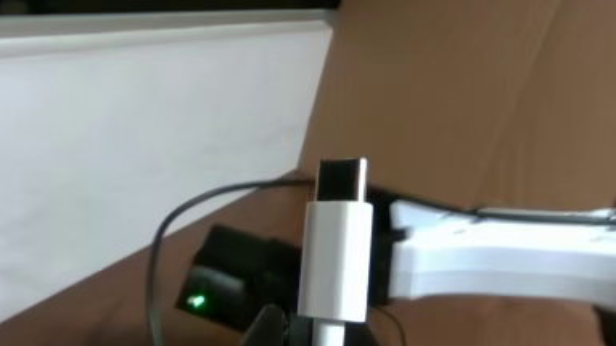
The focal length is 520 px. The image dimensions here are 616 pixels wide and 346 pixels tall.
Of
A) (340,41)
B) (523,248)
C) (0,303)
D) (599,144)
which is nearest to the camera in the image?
(523,248)

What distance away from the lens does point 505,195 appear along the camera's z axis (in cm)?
106.4

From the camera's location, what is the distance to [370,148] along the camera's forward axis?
46.51 inches

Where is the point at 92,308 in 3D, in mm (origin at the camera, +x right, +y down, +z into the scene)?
(-303, 189, 742)

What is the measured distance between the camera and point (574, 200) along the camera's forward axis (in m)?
1.00

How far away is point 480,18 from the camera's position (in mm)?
988

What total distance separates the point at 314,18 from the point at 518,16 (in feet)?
1.30

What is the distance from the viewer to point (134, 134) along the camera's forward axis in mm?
735

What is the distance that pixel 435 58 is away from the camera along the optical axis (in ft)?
3.45

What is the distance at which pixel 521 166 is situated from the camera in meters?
1.03

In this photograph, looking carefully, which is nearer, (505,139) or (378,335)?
(378,335)

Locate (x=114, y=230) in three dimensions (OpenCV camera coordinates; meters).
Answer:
(-0.291, 0.087, 0.794)

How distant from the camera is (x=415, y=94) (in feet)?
3.59

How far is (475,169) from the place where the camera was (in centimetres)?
107.9

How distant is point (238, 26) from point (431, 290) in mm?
603

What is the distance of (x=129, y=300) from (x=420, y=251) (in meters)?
0.56

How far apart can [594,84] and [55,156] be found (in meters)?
0.88

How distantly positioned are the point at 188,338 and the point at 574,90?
785mm

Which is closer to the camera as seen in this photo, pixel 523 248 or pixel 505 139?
pixel 523 248

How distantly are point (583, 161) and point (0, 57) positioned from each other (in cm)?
94.7

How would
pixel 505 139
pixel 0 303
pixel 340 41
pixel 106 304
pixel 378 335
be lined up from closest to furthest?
pixel 0 303, pixel 106 304, pixel 378 335, pixel 505 139, pixel 340 41

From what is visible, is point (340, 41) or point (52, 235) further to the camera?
point (340, 41)

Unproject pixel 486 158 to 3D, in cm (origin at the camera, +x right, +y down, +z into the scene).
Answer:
(36.4, -3.0, 106.2)
